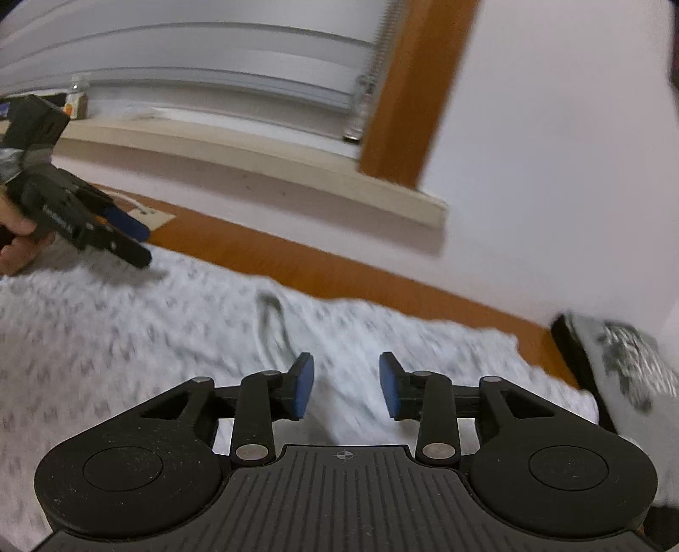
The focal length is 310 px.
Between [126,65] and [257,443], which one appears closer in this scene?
[257,443]

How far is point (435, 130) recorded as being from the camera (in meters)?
0.328

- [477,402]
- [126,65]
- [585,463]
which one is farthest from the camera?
[126,65]

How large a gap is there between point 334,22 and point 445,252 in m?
0.364

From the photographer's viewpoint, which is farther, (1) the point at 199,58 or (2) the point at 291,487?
(1) the point at 199,58

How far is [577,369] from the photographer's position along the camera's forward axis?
0.964 feet

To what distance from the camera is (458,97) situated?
0.310m

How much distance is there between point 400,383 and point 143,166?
0.453 metres

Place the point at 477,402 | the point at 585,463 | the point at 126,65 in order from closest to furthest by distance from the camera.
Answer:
the point at 585,463 → the point at 477,402 → the point at 126,65

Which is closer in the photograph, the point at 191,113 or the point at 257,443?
the point at 257,443

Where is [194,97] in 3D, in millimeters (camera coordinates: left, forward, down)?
(236, 374, -282)

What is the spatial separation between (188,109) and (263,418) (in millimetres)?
494

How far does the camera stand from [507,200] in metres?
0.359

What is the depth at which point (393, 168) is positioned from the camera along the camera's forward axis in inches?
13.69

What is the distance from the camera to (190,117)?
15.74 inches

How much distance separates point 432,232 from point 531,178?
15.6 cm

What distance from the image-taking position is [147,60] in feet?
1.110

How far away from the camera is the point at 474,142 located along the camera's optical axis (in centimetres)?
33.2

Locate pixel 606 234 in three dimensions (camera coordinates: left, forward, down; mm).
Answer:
(-399, 364, -75)

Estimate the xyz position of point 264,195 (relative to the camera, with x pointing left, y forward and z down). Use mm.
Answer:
(107, 373, -109)

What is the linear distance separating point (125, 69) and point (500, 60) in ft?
1.904

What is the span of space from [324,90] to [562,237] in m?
0.397

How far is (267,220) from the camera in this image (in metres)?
0.387
